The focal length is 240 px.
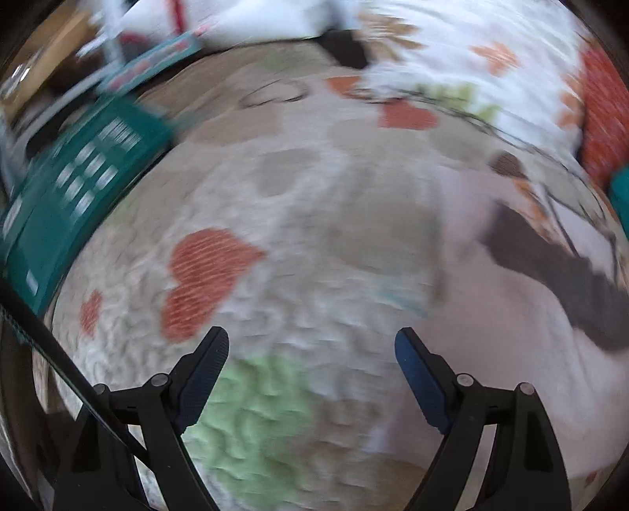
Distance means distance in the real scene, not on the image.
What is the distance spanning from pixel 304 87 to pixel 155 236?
31.5cm

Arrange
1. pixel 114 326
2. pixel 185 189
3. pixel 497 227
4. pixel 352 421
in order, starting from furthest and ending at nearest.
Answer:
pixel 185 189 > pixel 497 227 > pixel 114 326 > pixel 352 421

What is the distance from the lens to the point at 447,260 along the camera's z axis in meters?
0.163

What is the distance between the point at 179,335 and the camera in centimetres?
13.8

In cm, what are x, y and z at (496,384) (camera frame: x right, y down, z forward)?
(12.2, 8.0, 10.9)

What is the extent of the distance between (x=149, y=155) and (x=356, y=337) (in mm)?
292

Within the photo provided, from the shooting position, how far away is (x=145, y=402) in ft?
0.174

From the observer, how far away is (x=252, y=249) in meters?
0.170

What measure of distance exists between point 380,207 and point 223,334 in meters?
0.153

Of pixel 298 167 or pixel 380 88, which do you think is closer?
pixel 298 167

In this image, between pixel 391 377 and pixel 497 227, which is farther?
pixel 497 227

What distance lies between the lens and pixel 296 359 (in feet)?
0.427

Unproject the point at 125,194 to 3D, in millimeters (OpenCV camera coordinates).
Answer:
(-216, -80, 211)

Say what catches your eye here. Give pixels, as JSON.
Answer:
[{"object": "green box", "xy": [75, 197]}]

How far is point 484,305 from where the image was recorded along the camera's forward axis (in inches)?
5.53

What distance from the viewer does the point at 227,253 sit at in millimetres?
170

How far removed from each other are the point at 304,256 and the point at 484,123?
0.341 meters

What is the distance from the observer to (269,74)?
0.366m
